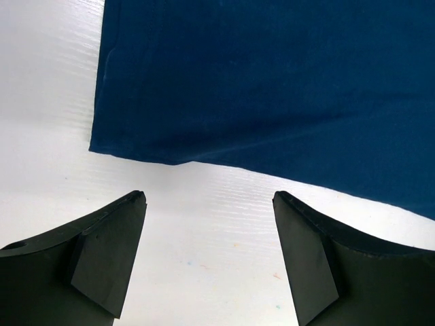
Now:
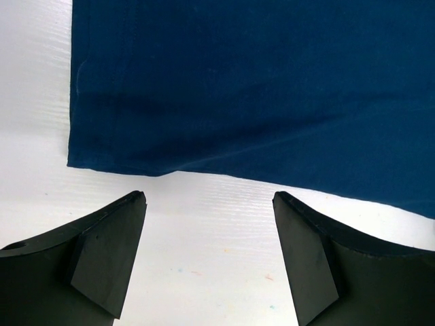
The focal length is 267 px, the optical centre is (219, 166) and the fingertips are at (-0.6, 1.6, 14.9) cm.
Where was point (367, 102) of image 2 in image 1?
[382, 102]
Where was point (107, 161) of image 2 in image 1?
[127, 147]
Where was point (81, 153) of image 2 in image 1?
[103, 139]
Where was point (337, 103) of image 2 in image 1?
[352, 101]
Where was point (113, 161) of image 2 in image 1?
[132, 148]
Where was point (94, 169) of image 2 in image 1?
[114, 155]
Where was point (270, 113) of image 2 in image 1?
[286, 107]
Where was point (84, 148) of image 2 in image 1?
[106, 134]
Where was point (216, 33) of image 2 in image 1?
[239, 27]
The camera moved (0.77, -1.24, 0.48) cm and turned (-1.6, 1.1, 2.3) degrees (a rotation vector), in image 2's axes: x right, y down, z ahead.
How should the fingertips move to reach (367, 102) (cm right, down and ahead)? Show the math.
Same point in image 1: (382, 102)
Lens distortion: small
With the camera's turn undone = (382, 102) rotated by (1.6, -1.1, -2.3) degrees = (373, 88)
Parallax in y = 88 - 102 = -14 px
Pixels from centre = 88 - 166 = -78 px
Depth = (focal length · move down - pixels from centre · move ahead) / parallax = (267 · (-1.24) - (-78) · 0.48) / (-14) = (-331.08 - (-37.44)) / (-14) = -293.64 / (-14) = 21.0 cm
Right of the camera ≈ 11.8 cm
Down from the camera ≈ -5.1 cm
From the fingertips = (right, down, depth) - fingertips = (11.8, -5.1, 21.0) - (-0.6, 1.6, 14.9) = (12.4, -6.7, 6.1) cm
Is that point where the fingertips would close? no
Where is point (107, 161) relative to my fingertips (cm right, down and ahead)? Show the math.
Same point in image 1: (127, 147)
Lens distortion: small
With the camera's turn undone = (127, 147) rotated by (1.6, -1.1, -2.3) degrees = (120, 143)
Parallax in y = 143 - 161 = -18 px
Pixels from centre = 143 - 166 = -23 px
Depth = (focal length · move down - pixels from centre · move ahead) / parallax = (267 · (-1.24) - (-23) · 0.48) / (-18) = (-331.08 - (-11.04)) / (-18) = -320.04 / (-18) = 17.8 cm
Right of the camera = (x - centre x) · depth / focal length = (107 - 219) · 17.8 / 267 = -7.5 cm
Down from the camera = (y - centre y) · depth / focal length = (161 - 166) · 17.8 / 267 = -0.3 cm
From the fingertips = (right, down, depth) - fingertips = (-7.5, -0.3, 17.8) - (-0.6, 1.6, 14.9) = (-6.9, -1.9, 2.9) cm
Is that point where the fingertips would close? no
